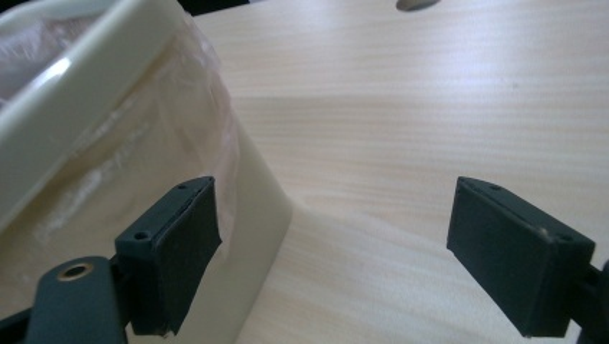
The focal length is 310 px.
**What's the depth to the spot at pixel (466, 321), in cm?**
14.2 cm

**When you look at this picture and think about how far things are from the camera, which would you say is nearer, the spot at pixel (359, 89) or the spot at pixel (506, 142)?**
the spot at pixel (506, 142)

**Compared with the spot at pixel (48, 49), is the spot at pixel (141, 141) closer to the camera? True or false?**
true

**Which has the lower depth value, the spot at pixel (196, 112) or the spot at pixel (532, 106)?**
the spot at pixel (196, 112)

